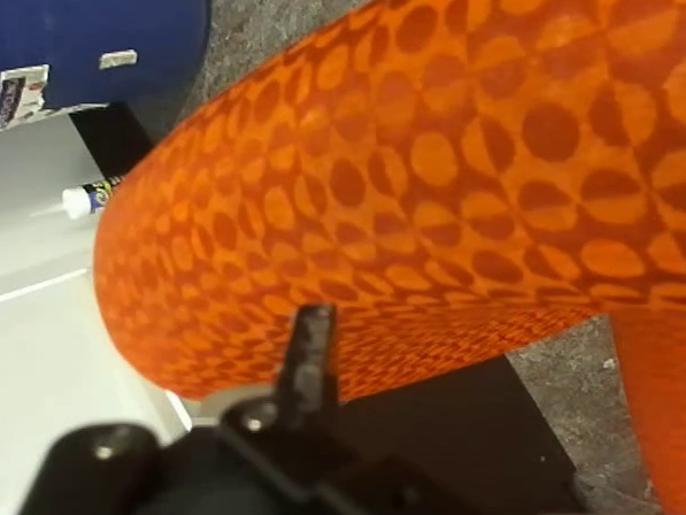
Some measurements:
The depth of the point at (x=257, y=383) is 297 millimetres.
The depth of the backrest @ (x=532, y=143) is 166 millimetres.
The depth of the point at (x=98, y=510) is 98 millimetres.
